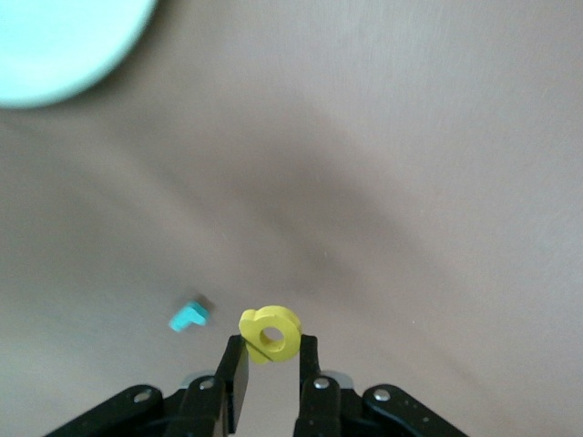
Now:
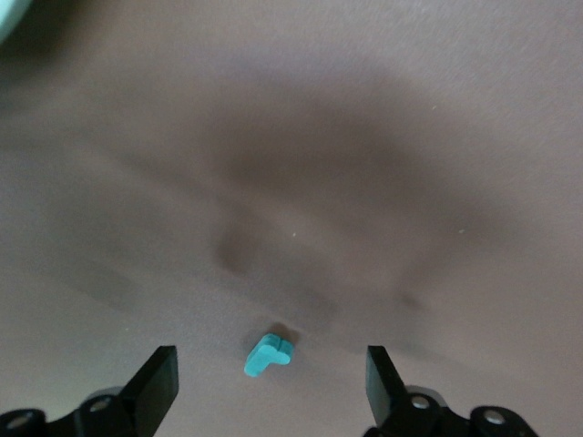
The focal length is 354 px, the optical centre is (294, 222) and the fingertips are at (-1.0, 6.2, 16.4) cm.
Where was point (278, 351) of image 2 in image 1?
[198, 314]
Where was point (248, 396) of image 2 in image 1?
[168, 346]
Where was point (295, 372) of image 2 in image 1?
[206, 332]
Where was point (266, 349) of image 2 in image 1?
[189, 311]
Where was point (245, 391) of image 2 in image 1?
[166, 342]
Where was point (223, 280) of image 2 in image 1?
[171, 257]
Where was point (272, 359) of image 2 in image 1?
[192, 319]
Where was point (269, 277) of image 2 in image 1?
[204, 258]
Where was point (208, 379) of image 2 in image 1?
[140, 328]
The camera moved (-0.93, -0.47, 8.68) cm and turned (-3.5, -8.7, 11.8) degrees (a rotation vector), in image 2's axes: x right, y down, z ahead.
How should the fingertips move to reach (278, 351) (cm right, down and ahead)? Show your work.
In image 1: (198, 314)
Lens distortion: small
Without the rotation = (198, 314) rotated by (3.5, 8.7, -11.8) degrees = (272, 301)
Disparity in y = 301 − 351 = -50 px
Pixels from centre = 301 − 222 = 79 px
Depth = (focal length × move down − pixels from centre × move ahead) / disparity = (354 × (-0.47) − 79 × 8.68) / (-50) = (-166.38 − 685.72) / (-50) = -852.1 / (-50) = 17.0 cm
Right of the camera = (x − centre x) × depth / focal length = (278 − 294) × 17.0 / 354 = -0.8 cm
Down from the camera = (y − centre y) × depth / focal length = (351 − 222) × 17.0 / 354 = 6.2 cm
From the fingertips = (right, down, depth) − fingertips = (-0.8, 6.2, 17.0) − (-1.0, 6.2, 16.4) = (0.2, 0.0, 0.6) cm
Would closing now pinch that exact spot? maybe
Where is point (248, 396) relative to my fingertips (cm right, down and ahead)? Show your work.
In image 1: (168, 346)
Lens distortion: small
Without the rotation = (168, 346) rotated by (3.5, 8.7, -11.8) degrees = (251, 335)
Disparity in y = 335 − 396 = -61 px
Pixels from centre = 335 − 222 = 113 px
Depth = (focal length × move down − pixels from centre × move ahead) / disparity = (354 × (-0.47) − 113 × 8.68) / (-61) = (-166.38 − 980.84) / (-61) = -1147.22 / (-61) = 18.8 cm
Right of the camera = (x − centre x) × depth / focal length = (248 − 294) × 18.8 / 354 = -2.4 cm
Down from the camera = (y − centre y) × depth / focal length = (396 − 222) × 18.8 / 354 = 9.2 cm
From the fingertips = (right, down, depth) − fingertips = (-2.4, 9.2, 18.8) − (-1.0, 6.2, 16.4) = (-1.4, 3.0, 2.4) cm
Would closing now pinch that exact spot? no
